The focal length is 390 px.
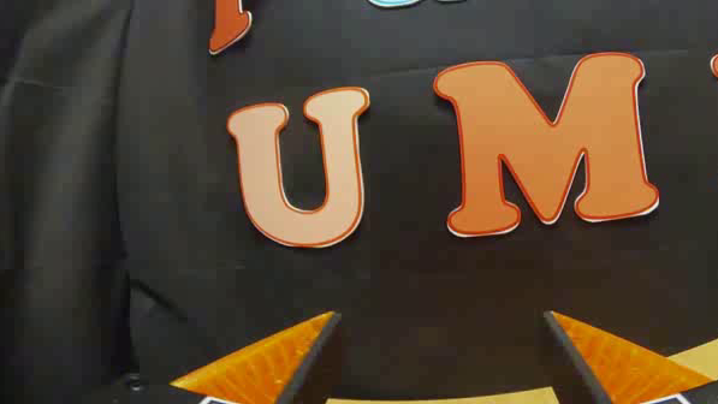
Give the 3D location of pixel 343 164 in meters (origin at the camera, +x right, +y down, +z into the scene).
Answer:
(-0.028, -0.074, 0.667)

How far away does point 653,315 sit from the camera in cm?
51.7

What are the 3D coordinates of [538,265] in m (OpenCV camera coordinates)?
(0.307, 0.135, 0.617)

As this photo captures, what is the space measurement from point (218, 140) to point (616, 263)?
2.595 ft

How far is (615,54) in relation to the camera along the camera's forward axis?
484 millimetres

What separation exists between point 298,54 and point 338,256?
1.387ft

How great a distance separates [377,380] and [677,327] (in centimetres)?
58.7

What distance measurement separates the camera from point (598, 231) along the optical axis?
0.579m

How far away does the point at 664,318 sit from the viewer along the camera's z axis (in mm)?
502

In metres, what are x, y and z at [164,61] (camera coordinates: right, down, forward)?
(-0.456, -0.328, 0.735)

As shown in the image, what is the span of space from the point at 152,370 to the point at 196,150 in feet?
1.962

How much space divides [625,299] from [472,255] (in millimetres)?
310

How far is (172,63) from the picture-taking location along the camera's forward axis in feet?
2.396

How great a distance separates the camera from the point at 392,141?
2.107 ft

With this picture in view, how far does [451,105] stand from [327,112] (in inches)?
8.57

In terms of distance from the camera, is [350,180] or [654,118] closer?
[654,118]

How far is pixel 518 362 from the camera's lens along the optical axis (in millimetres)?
649

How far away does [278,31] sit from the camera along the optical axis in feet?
2.179

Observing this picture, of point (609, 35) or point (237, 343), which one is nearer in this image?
point (609, 35)

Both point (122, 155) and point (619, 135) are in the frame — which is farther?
point (122, 155)

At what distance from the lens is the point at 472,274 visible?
0.643 m
